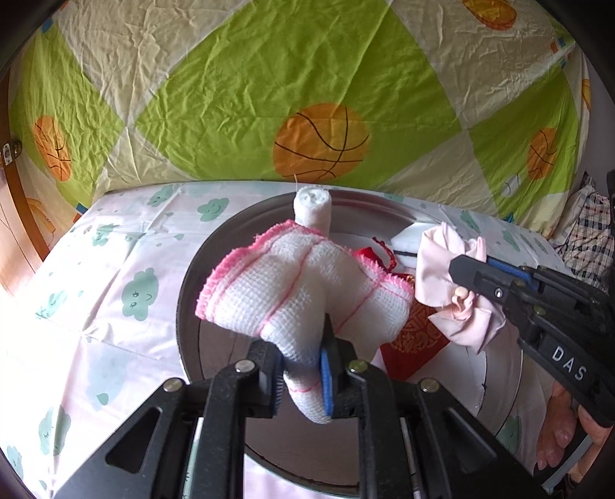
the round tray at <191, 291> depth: 147 mm
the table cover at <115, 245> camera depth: 248 mm
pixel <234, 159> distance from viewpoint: 336 mm
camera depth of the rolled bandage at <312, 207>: 185 mm
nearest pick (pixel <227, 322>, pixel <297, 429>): pixel <227, 322>
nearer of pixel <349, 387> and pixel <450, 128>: pixel <349, 387>
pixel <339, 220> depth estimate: 275 mm
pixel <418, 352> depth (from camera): 154 mm
